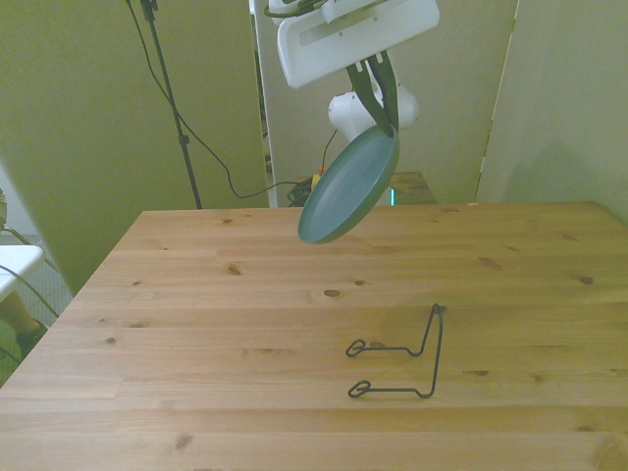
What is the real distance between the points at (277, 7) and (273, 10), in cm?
1.0
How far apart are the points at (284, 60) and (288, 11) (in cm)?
5.1
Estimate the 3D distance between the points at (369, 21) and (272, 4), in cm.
11.5
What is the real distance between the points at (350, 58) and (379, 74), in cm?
4.1
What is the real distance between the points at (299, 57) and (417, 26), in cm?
14.7
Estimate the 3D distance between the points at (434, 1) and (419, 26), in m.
0.032
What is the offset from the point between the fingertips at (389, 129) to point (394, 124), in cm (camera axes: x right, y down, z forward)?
0.5, -0.3, -1.2
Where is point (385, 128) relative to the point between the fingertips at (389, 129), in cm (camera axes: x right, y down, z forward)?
-0.7, 0.2, -1.2
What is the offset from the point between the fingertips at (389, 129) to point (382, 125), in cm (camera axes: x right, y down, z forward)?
-1.1, -0.2, -1.1
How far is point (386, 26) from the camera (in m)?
0.456
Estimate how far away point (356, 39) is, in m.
0.456
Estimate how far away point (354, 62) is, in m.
0.468
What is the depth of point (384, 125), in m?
0.491
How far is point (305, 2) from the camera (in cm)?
43.1
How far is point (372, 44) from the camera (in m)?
0.459
